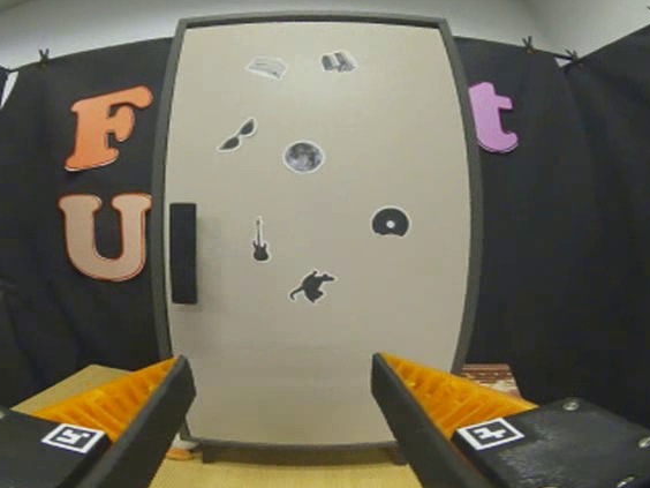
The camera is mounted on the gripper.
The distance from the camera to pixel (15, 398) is 883 millimeters.
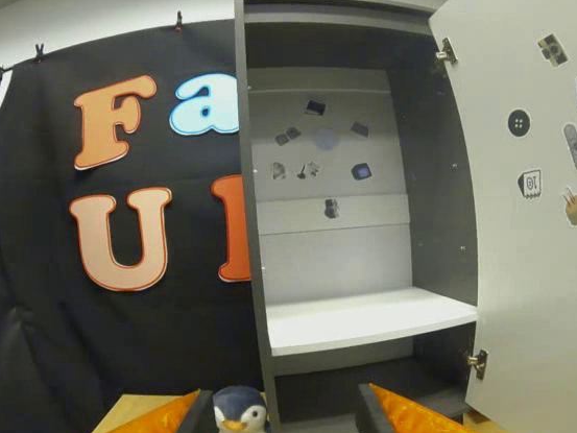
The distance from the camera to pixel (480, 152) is 493 millimeters.
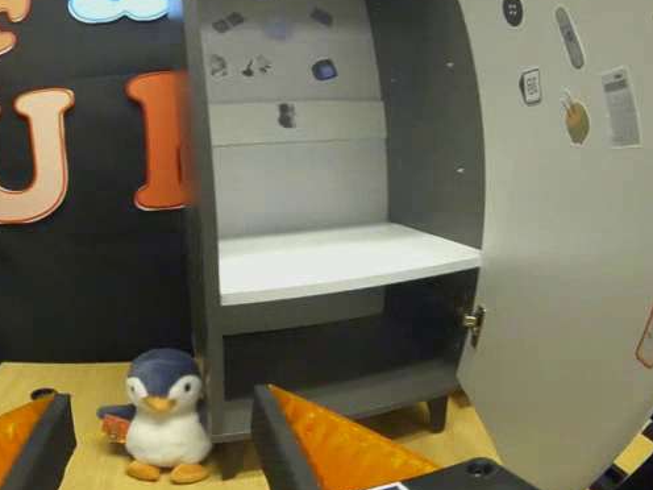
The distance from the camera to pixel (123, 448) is 585 millimeters.
